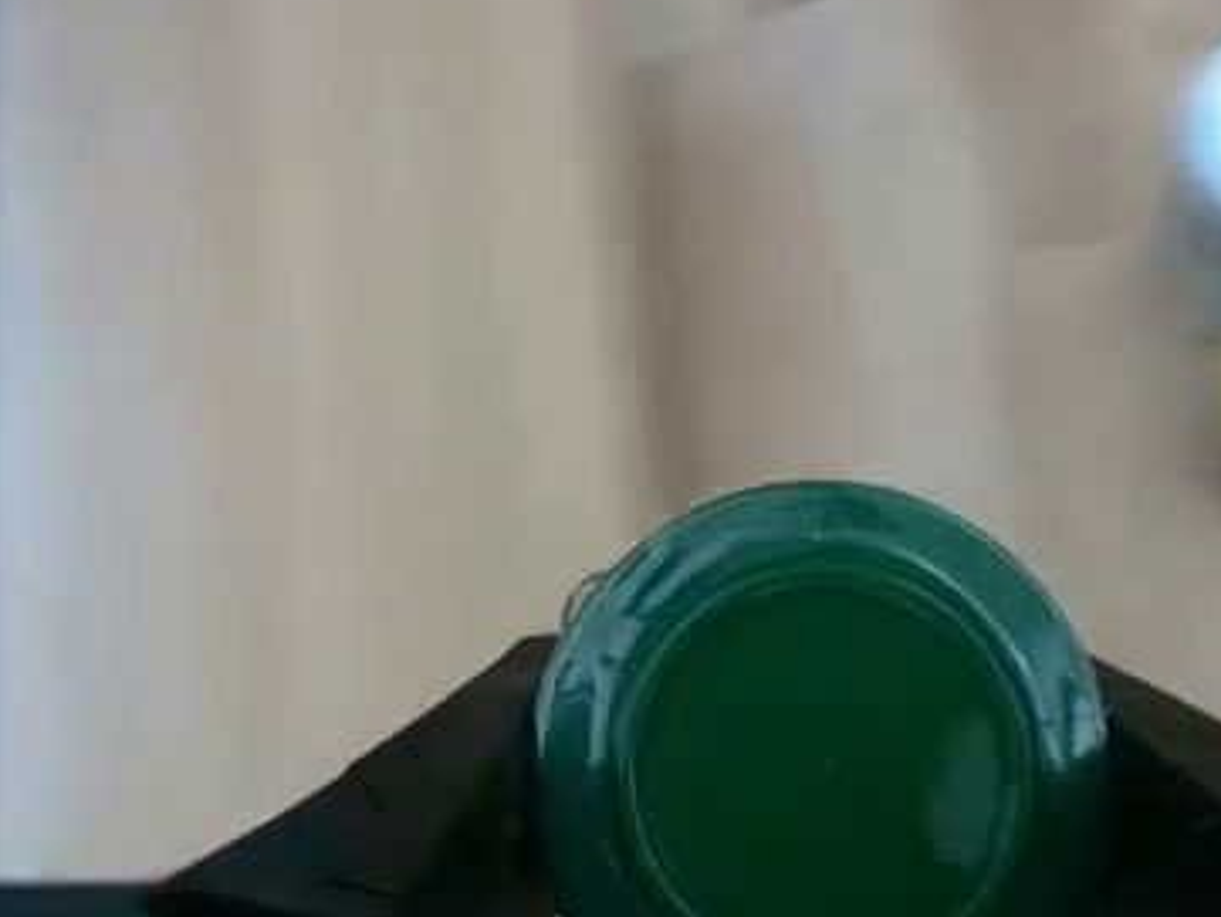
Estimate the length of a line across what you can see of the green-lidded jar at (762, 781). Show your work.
Physical size ≈ 4.2 cm
Edge pixels: (539, 781), (1104, 781)
Size in pixels = 1104 − 539 = 565 px
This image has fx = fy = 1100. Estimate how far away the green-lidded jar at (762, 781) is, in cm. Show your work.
Depth = focal length × physical size / size in pixels = 1100 × 4.2 / 565 = 8.2 cm
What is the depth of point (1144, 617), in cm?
33.1
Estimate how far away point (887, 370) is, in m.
0.369
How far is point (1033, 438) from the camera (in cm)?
34.9
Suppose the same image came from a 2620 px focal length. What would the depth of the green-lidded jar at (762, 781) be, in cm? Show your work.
Depth = focal length × physical size / size in pixels = 2620 × 4.2 / 565 = 19.5 cm
